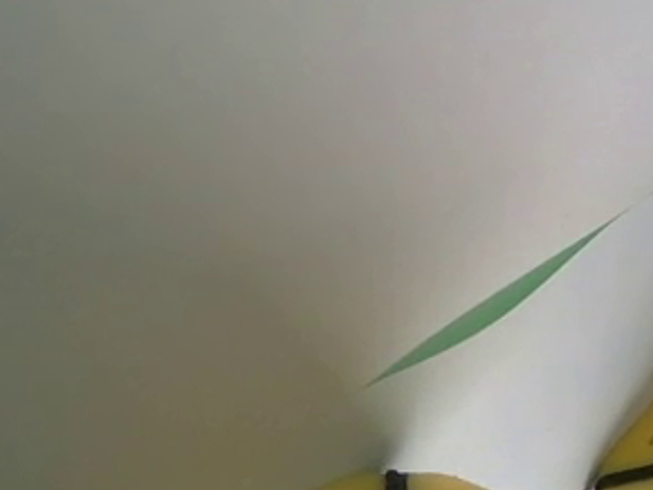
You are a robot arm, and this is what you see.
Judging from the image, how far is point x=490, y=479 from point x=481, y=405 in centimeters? 1.8 cm
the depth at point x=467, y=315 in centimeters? 8.8 cm
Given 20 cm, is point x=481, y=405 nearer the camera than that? yes
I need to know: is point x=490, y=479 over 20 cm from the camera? no
